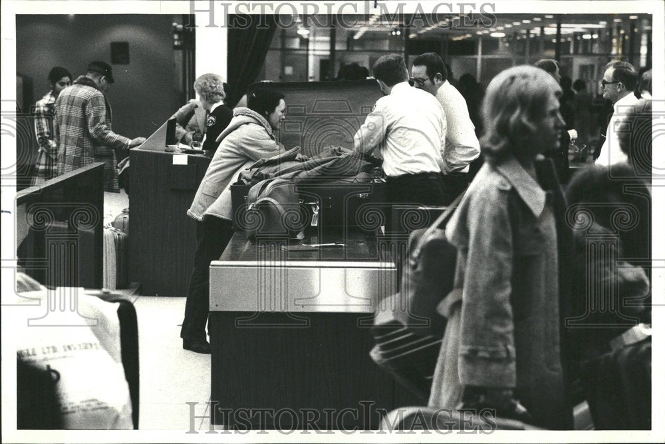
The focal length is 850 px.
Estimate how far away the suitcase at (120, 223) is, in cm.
688.7
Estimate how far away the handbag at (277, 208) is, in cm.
405.5
